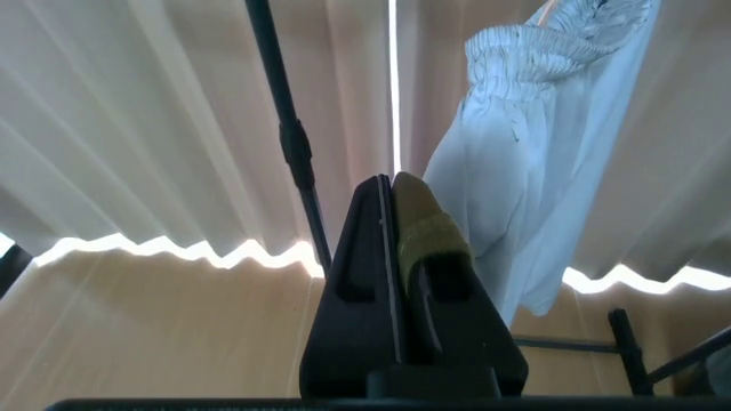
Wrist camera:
How much distance separates the camera from the spot at pixel <184, 90>?
A: 76 centimeters
B: 130 centimeters
Answer:
A
In this picture, how far from the camera is the spot at pixel <39, 361>?
A: 517 centimeters
B: 247 centimeters
C: 118 centimeters
D: 1079 centimeters
Answer:
C
Would you say the spot at pixel <194, 304> lies more than 230 centimeters from where the camera is?
A: Yes
B: No
Answer:
B
